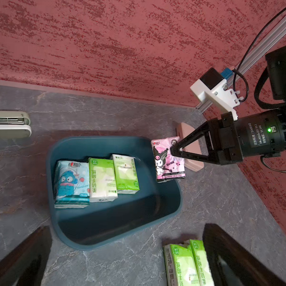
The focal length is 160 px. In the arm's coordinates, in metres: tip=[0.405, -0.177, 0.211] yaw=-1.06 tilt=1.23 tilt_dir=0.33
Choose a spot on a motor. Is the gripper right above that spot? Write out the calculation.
Motor: at (257, 136)
Going straight down, the gripper lands at: (63, 267)
Offset right in the image ≈ 0.180 m
Offset up in the image ≈ 0.123 m
Image right, in the arm's axes = (cos(yaw), sin(yaw)) = (cos(-1.06), sin(-1.06)) = (0.489, -0.872)
Image up, in the arm's axes = (-sin(yaw), cos(yaw)) = (0.872, 0.489)
Move = offset right × image right + offset up × image up = 0.180 × (0.489, -0.872) + 0.123 × (0.872, 0.489) = (0.195, -0.097) m
Goal = tip + move = (0.405, -0.177) + (0.195, -0.097) = (0.600, -0.274) m
Distance to move = √(0.195² + (-0.097)²) = 0.218 m
Lined up (within 0.02 m)? 0.218 ≥ 0.02, so no
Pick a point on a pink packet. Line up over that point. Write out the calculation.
Pink packet: at (168, 160)
Going straight down, the gripper lands at: (63, 267)
Offset right in the image ≈ 0.130 m
Offset up in the image ≈ 0.146 m
Image right, in the arm's axes = (cos(yaw), sin(yaw)) = (cos(-1.06), sin(-1.06)) = (0.489, -0.872)
Image up, in the arm's axes = (-sin(yaw), cos(yaw)) = (0.872, 0.489)
Move = offset right × image right + offset up × image up = 0.130 × (0.489, -0.872) + 0.146 × (0.872, 0.489) = (0.191, -0.042) m
Goal = tip + move = (0.405, -0.177) + (0.191, -0.042) = (0.596, -0.219) m
Distance to move = √(0.191² + (-0.042)²) = 0.196 m
Already lined up (within 0.02 m)? 0.196 ≥ 0.02, so no
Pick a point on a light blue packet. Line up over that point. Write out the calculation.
Light blue packet: at (71, 183)
Going straight down, the gripper lands at: (63, 267)
Offset right in the image ≈ -0.022 m (as if seen from straight overhead; perspective puts the point's pixel right of the landing spot)
Offset up in the image ≈ 0.100 m
Image right, in the arm's axes = (cos(yaw), sin(yaw)) = (cos(-1.06), sin(-1.06)) = (0.489, -0.872)
Image up, in the arm's axes = (-sin(yaw), cos(yaw)) = (0.872, 0.489)
Move = offset right × image right + offset up × image up = -0.022 × (0.489, -0.872) + 0.100 × (0.872, 0.489) = (0.076, 0.068) m
Goal = tip + move = (0.405, -0.177) + (0.076, 0.068) = (0.481, -0.109) m
Distance to move = √(0.076² + 0.068²) = 0.102 m
Already lined up (within 0.02 m)? 0.102 ≥ 0.02, so no
